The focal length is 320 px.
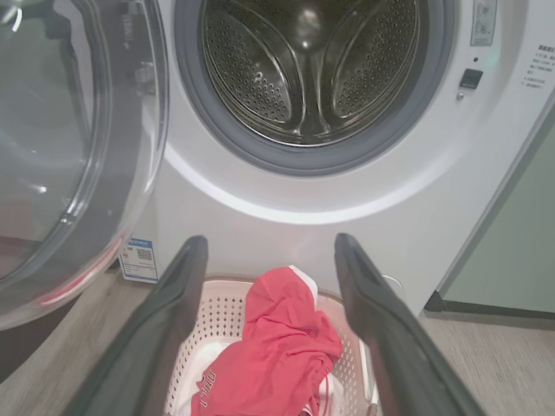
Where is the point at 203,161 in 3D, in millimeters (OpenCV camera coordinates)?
(-117, -74, 518)

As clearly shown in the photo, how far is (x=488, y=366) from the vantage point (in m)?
0.631

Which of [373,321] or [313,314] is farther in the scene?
[313,314]

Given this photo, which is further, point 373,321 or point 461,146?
point 461,146

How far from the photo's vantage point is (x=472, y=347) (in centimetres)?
66.5

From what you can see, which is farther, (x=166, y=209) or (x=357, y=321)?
(x=166, y=209)

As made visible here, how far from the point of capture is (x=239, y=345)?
1.612 feet

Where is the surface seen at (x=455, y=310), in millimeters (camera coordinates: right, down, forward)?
(405, 234, 713)

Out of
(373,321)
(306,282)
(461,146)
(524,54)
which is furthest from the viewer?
(306,282)

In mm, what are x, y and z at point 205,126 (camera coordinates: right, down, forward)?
(-106, -120, 486)

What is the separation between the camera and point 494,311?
2.266 ft

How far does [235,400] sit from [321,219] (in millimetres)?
305

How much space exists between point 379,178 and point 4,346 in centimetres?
49.2

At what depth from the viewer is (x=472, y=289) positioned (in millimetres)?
623

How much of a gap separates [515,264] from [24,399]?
0.884m

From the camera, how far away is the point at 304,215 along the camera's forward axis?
552 millimetres

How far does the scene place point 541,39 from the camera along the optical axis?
0.367 metres

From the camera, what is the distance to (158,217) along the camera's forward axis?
0.567 m

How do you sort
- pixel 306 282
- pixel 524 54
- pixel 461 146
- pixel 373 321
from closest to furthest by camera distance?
pixel 373 321 < pixel 524 54 < pixel 461 146 < pixel 306 282

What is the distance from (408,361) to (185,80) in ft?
1.525

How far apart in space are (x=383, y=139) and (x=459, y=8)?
0.570 ft

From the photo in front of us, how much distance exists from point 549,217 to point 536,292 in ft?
0.642

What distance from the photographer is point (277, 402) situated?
0.423 m
